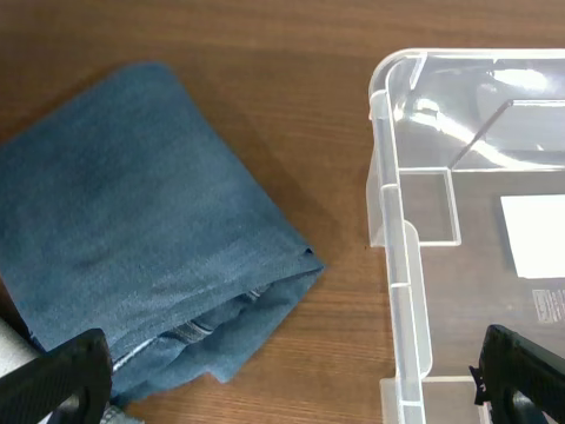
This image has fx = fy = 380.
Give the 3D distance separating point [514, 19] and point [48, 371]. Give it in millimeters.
501 mm

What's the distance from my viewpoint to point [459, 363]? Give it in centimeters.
28.5 cm

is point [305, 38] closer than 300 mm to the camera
nope

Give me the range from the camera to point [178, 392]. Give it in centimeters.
29.1 cm

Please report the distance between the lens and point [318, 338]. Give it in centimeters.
29.9 cm

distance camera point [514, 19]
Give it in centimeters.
40.0 cm

